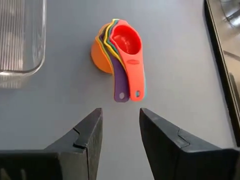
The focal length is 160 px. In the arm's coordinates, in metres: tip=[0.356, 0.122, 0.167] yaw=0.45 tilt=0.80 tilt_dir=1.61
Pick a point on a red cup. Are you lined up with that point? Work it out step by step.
Red cup: pixel (126, 40)
Where the gripper would land, going straight down: (77, 136)
Error right in the image ≈ 0.067 m
Error up in the image ≈ 0.163 m
Image right, in the arm's axes = (cos(yaw), sin(yaw)) = (cos(0.45), sin(0.45)) = (0.900, 0.435)
Image up, in the arm's axes = (-sin(yaw), cos(yaw)) = (-0.435, 0.900)
Move = error right × image right + error up × image up = 0.067 × (0.900, 0.435) + 0.163 × (-0.435, 0.900) = (-0.011, 0.176) m
New position = tip + move = (0.356, 0.122) + (-0.011, 0.176) = (0.345, 0.298) m
Length of the move = √((-0.011)² + 0.176²) = 0.176 m
Lined up (within 0.02 m)? 0.176 ≥ 0.02, so no
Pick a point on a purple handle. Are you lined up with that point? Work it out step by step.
Purple handle: pixel (120, 82)
Where the gripper would land, going straight down: (77, 136)
Error right in the image ≈ 0.054 m
Error up in the image ≈ 0.082 m
Image right, in the arm's axes = (cos(yaw), sin(yaw)) = (cos(0.45), sin(0.45)) = (0.900, 0.435)
Image up, in the arm's axes = (-sin(yaw), cos(yaw)) = (-0.435, 0.900)
Move = error right × image right + error up × image up = 0.054 × (0.900, 0.435) + 0.082 × (-0.435, 0.900) = (0.013, 0.097) m
New position = tip + move = (0.356, 0.122) + (0.013, 0.097) = (0.369, 0.219) m
Length of the move = √(0.013² + 0.097²) = 0.098 m
Lined up (within 0.02 m)? 0.098 ≥ 0.02, so no
